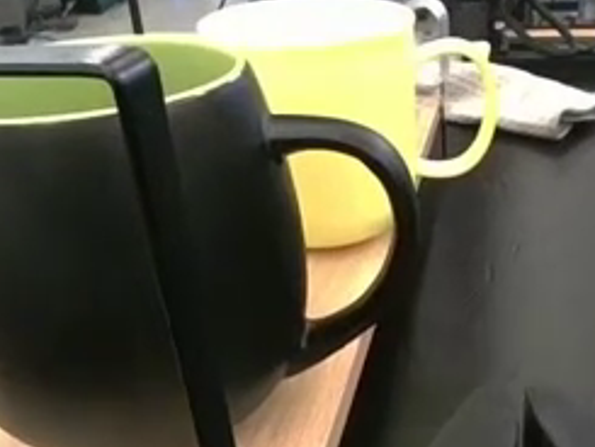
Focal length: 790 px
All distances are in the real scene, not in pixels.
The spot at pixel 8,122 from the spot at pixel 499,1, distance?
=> It comes to 56.9cm.
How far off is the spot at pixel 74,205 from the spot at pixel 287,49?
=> Roughly 14.2cm.
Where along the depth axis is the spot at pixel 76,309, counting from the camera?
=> Close to 21.0cm.
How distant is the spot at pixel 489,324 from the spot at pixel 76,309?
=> Looks like 21.7cm.
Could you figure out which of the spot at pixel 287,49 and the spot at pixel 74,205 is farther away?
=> The spot at pixel 287,49 lies farther out.
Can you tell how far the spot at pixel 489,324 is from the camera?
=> About 36.8cm.
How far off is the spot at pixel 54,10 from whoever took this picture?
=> 500.0cm, roughly.
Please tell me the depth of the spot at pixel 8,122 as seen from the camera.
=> The spot at pixel 8,122 sits about 20.0cm away.
